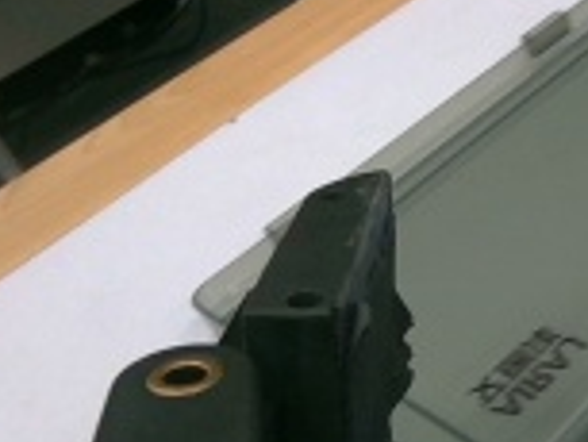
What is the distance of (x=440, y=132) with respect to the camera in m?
0.283

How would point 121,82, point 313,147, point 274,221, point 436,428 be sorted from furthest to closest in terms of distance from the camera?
point 121,82 → point 313,147 → point 274,221 → point 436,428

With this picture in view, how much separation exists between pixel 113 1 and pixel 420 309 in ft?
5.360

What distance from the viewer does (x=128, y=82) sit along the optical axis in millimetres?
2019

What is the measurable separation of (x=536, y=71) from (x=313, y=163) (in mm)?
86

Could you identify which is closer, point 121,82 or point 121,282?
point 121,282

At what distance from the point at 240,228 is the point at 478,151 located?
0.273ft

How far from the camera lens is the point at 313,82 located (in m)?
0.346

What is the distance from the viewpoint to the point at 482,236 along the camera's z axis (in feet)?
0.790

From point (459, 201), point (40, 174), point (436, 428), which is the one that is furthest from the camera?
point (40, 174)

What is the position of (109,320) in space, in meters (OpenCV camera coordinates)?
(-0.055, 0.031, 0.277)

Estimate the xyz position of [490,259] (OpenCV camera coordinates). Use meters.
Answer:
(0.055, 0.011, 0.232)

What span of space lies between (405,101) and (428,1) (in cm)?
7.6

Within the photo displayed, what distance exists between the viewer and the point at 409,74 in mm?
328

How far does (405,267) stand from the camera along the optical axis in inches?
9.53

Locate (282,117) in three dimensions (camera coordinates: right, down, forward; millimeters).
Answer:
(-3, -40, 334)

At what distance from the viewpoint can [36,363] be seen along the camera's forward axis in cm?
27.3

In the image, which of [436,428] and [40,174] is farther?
[40,174]

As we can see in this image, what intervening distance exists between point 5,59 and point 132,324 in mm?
1493

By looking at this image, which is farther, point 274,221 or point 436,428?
point 274,221

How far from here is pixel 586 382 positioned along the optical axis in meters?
0.168

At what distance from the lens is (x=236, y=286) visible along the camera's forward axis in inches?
10.23
